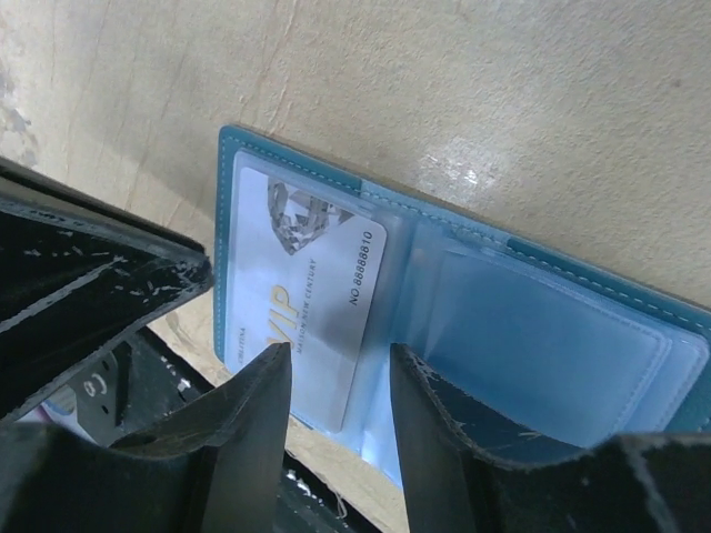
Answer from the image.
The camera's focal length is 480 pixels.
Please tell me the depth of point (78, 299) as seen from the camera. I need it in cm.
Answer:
12.8cm or so.
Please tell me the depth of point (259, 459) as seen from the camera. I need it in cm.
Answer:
It's roughly 9.1cm from the lens.
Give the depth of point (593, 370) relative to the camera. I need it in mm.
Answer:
Depth: 114mm.
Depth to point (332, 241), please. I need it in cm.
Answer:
Around 14.4cm.
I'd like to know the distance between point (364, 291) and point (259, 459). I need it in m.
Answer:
Around 0.064m.
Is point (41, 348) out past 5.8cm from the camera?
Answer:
Yes.
